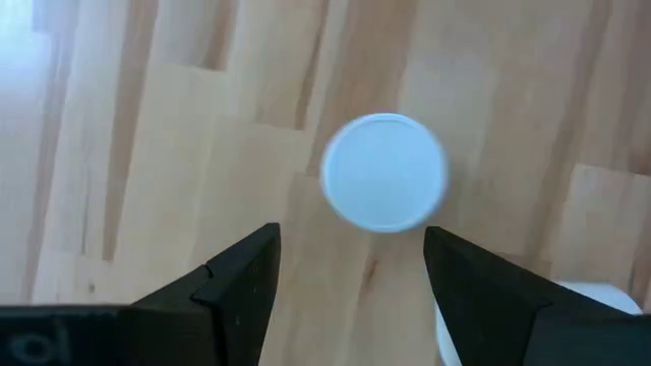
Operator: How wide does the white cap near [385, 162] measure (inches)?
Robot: 1.4 inches.
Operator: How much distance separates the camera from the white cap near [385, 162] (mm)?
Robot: 95 millimetres.
